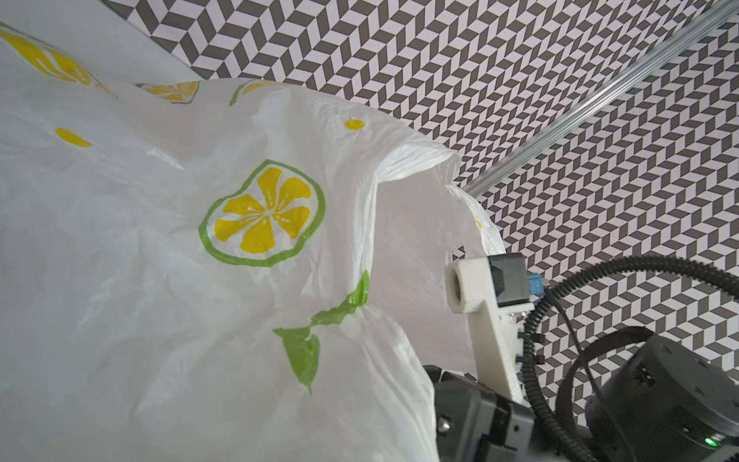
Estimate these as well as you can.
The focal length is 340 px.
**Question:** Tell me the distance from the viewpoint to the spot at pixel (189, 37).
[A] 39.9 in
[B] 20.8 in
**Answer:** [B]

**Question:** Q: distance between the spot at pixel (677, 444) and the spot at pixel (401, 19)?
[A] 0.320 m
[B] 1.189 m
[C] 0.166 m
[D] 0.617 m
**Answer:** [D]

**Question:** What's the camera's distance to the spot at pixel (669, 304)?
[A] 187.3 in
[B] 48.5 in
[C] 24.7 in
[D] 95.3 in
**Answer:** [C]

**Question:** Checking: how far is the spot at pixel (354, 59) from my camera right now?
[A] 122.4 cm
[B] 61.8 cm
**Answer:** [B]

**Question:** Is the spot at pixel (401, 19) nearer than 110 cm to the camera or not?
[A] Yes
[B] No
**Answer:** [A]

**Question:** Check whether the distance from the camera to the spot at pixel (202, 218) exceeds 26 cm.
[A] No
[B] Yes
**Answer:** [A]

